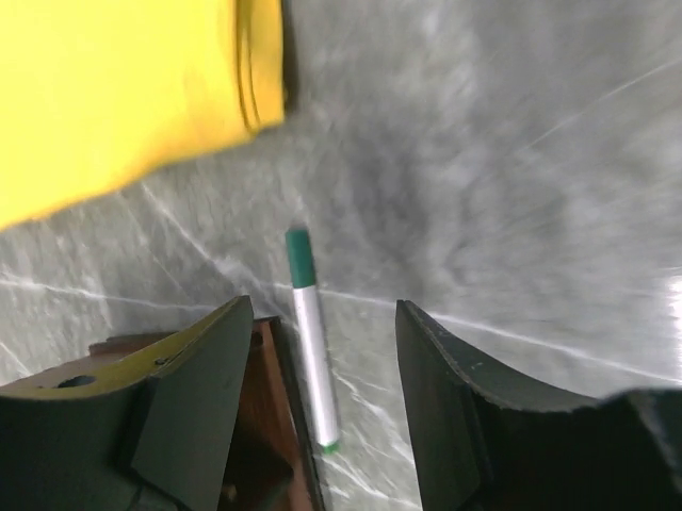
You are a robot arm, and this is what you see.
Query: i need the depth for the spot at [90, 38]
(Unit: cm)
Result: 23cm
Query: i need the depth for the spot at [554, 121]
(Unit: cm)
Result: 18cm
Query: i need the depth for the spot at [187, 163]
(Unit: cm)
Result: 25cm
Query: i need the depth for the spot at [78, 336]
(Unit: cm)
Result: 30cm
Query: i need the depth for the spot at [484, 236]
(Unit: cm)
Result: 19cm
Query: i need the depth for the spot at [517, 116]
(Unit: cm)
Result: 18cm
